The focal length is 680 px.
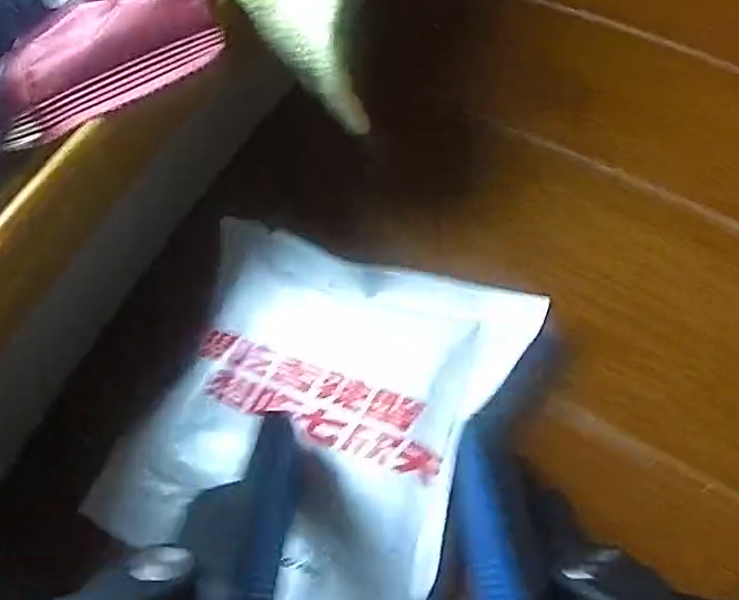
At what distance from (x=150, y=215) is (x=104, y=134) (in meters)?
0.029

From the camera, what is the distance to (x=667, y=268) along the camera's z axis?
0.154 m

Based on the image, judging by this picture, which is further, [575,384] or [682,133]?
[682,133]

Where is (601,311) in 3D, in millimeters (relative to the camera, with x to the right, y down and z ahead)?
(54, 3, 151)

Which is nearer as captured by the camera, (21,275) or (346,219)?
(21,275)

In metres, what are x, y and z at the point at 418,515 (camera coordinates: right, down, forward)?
(0.009, 0.041, 0.125)

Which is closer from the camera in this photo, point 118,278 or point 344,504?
point 344,504

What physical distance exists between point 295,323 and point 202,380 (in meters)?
0.025

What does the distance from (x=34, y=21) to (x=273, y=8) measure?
0.210ft

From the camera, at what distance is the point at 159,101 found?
0.141m

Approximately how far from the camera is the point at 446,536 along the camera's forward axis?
124 millimetres

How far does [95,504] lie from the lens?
5.42 inches

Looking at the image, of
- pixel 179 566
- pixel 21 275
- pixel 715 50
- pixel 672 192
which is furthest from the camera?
pixel 715 50

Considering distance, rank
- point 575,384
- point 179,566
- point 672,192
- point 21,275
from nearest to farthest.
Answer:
point 179,566 → point 21,275 → point 575,384 → point 672,192

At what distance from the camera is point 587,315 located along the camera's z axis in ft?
0.496

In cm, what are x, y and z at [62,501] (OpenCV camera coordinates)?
(-7.0, 4.7, 14.1)

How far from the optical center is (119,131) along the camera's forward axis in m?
0.135

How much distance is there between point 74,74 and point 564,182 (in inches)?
4.85

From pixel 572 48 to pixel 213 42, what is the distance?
127 millimetres

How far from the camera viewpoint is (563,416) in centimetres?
13.9

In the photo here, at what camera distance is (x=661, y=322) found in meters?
0.147

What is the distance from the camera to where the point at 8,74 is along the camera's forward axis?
13.3 centimetres

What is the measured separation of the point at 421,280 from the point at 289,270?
0.031 m
